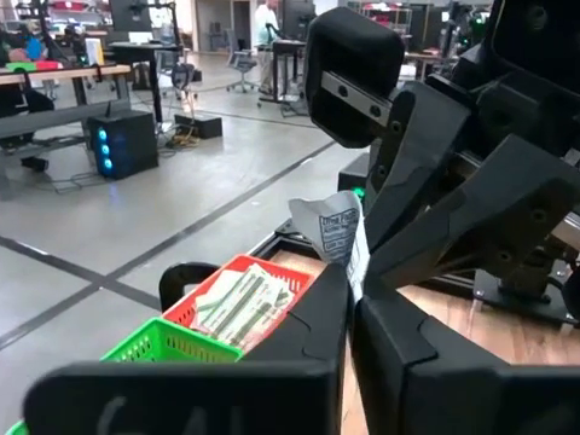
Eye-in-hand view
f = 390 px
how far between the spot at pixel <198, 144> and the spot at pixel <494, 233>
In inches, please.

169 in.

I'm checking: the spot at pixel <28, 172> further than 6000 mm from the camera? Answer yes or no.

No.

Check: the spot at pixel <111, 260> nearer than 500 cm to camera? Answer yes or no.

Yes.

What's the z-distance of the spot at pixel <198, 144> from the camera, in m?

4.23 m.

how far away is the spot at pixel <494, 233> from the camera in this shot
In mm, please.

140 mm.

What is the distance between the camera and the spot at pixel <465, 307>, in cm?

51 cm.

